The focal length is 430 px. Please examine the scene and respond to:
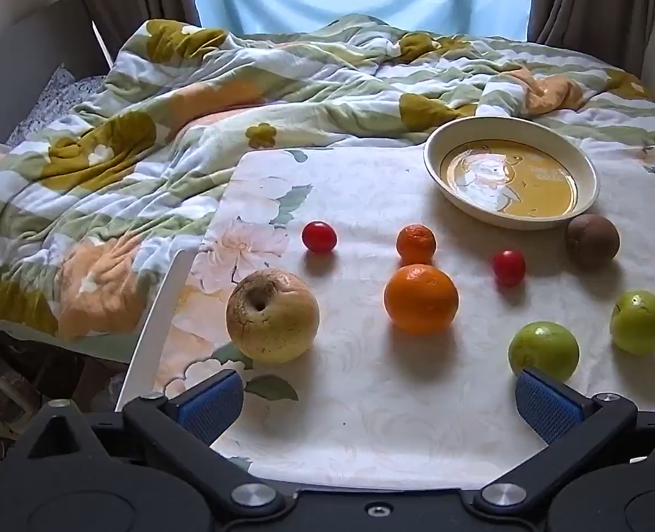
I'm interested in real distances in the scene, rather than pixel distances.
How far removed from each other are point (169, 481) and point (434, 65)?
122.7 centimetres

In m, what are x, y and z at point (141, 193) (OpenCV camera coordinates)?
(-0.343, -0.132, 0.720)

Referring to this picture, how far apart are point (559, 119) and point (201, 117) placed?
81.9cm

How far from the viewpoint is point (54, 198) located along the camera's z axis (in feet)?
2.535

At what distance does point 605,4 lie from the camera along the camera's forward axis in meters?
1.024

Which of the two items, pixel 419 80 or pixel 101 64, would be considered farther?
pixel 101 64

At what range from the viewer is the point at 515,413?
0.269 meters

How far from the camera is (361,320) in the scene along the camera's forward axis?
35.7 centimetres

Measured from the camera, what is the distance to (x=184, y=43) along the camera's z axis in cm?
102.5

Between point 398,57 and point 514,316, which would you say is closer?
point 514,316

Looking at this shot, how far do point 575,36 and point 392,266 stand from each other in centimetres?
136.9

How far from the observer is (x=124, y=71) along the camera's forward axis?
1056mm

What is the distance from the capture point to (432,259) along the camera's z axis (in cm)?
38.6

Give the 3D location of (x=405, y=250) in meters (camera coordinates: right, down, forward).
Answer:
(0.068, -0.014, 0.369)

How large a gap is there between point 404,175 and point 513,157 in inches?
5.25

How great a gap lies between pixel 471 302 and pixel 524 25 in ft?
4.937

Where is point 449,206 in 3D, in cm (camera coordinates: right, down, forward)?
(12.7, -6.4, 43.2)

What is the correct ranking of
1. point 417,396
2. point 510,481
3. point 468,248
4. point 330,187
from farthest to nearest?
point 330,187 > point 468,248 > point 417,396 > point 510,481

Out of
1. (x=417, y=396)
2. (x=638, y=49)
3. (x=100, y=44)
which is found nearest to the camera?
(x=417, y=396)

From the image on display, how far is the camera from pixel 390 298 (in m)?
0.325

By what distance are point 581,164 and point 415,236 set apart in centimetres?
22.9

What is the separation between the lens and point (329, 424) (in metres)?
0.299
